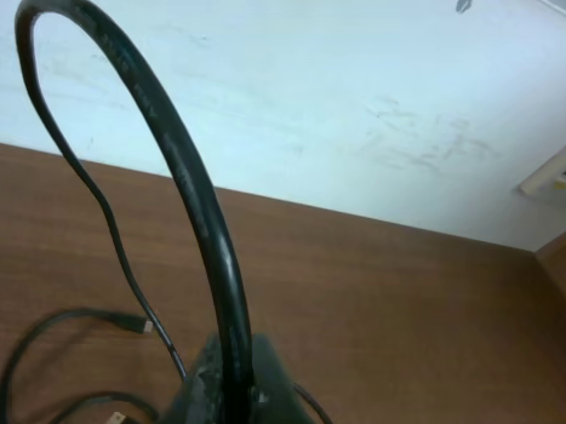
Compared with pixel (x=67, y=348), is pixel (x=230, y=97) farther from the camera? yes
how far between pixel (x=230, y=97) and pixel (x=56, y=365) 33.8 cm
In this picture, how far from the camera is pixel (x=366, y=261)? 62.1 cm
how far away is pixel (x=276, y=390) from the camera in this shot 6.6 cm
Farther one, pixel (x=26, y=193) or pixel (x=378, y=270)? pixel (x=378, y=270)
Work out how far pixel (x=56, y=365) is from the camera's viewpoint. 32.4 cm
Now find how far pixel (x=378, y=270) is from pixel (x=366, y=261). 2.3 cm
